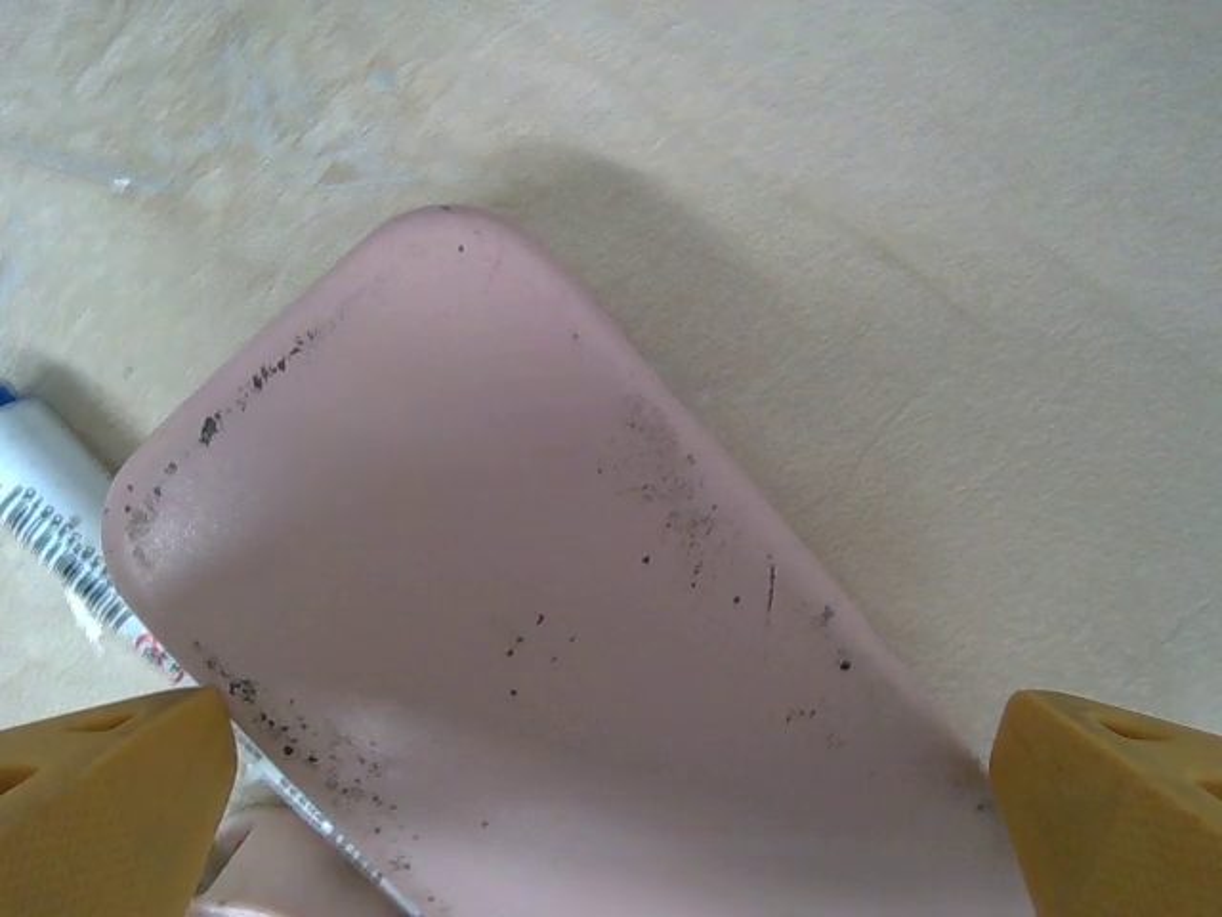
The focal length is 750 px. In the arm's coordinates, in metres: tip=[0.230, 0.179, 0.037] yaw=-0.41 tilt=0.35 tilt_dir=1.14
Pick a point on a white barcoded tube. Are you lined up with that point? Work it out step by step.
White barcoded tube: at (48, 501)
Where the gripper would land: (612, 723)
Error right in the picture ≈ -0.084 m
Error up in the picture ≈ 0.026 m
Picture right, in the arm's axes = (cos(yaw), sin(yaw)) = (cos(-0.41), sin(-0.41)) = (0.917, -0.399)
Picture up, in the arm's axes = (-sin(yaw), cos(yaw)) = (0.399, 0.917)
Move = error right × picture right + error up × picture up = -0.084 × (0.917, -0.399) + 0.026 × (0.399, 0.917) = (-0.067, 0.057) m
New position = tip + move = (0.230, 0.179) + (-0.067, 0.057) = (0.163, 0.236) m
Distance to move = √((-0.067)² + 0.057²) = 0.088 m
Lined up (within 0.02 m)? 0.088 ≥ 0.02, so no
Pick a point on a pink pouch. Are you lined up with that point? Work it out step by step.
Pink pouch: at (516, 556)
Where the gripper would land: (612, 723)
Error right in the picture ≈ -0.012 m
Error up in the picture ≈ 0.022 m
Picture right, in the arm's axes = (cos(yaw), sin(yaw)) = (cos(-0.41), sin(-0.41)) = (0.917, -0.399)
Picture up, in the arm's axes = (-sin(yaw), cos(yaw)) = (0.399, 0.917)
Move = error right × picture right + error up × picture up = -0.012 × (0.917, -0.399) + 0.022 × (0.399, 0.917) = (-0.002, 0.025) m
New position = tip + move = (0.230, 0.179) + (-0.002, 0.025) = (0.228, 0.204) m
Distance to move = √((-0.002)² + 0.025²) = 0.025 m
Lined up (within 0.02 m)? 0.025 ≥ 0.02, so no
